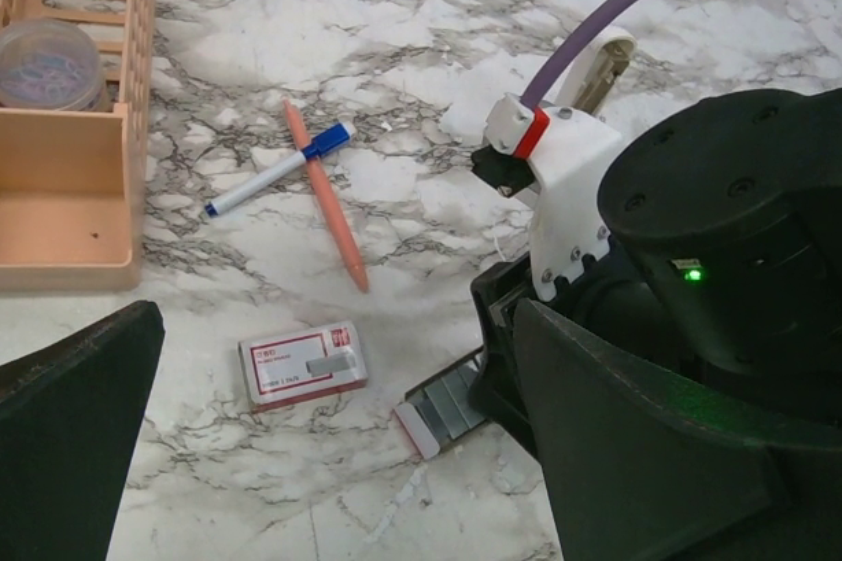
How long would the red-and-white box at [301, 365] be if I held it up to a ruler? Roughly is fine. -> 7 centimetres
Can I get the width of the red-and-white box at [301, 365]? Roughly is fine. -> 4 centimetres
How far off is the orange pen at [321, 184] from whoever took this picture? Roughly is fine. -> 39 centimetres
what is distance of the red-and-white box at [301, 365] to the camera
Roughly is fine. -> 34 centimetres
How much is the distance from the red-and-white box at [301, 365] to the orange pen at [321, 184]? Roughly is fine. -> 12 centimetres
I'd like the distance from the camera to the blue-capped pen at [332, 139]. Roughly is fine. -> 39 centimetres
